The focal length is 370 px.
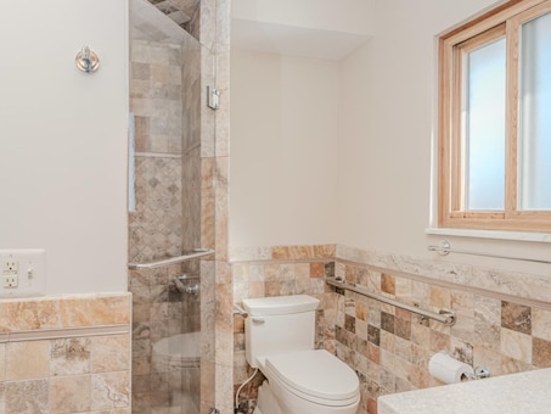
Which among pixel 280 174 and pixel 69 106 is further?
pixel 280 174

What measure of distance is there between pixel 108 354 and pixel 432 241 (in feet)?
5.08

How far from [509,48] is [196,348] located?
6.05 ft

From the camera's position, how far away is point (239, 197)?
2.35 m

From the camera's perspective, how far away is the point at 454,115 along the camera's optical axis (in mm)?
1921

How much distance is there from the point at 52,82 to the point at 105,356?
90cm

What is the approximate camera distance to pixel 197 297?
1.62 m

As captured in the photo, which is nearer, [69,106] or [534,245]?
[69,106]

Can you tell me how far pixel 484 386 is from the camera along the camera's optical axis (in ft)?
2.36

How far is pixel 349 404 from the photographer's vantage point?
1.68 m

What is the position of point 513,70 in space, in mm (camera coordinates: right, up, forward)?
(962, 556, 1664)

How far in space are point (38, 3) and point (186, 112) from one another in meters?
0.63

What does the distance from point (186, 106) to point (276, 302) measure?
129cm

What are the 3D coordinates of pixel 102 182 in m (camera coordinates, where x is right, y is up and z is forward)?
(-0.58, 0.08, 1.16)

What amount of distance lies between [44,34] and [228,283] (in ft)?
3.93

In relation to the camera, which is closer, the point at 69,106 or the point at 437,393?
the point at 437,393

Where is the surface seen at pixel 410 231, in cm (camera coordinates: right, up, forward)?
(70, -14, 203)

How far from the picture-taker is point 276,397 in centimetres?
195

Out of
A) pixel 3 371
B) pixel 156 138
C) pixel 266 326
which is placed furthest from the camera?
pixel 266 326

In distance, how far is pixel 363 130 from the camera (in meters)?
2.42

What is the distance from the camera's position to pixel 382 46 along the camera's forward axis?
2278 millimetres

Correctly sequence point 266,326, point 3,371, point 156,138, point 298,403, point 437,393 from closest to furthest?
point 437,393 → point 3,371 → point 156,138 → point 298,403 → point 266,326

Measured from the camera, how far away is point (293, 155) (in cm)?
252
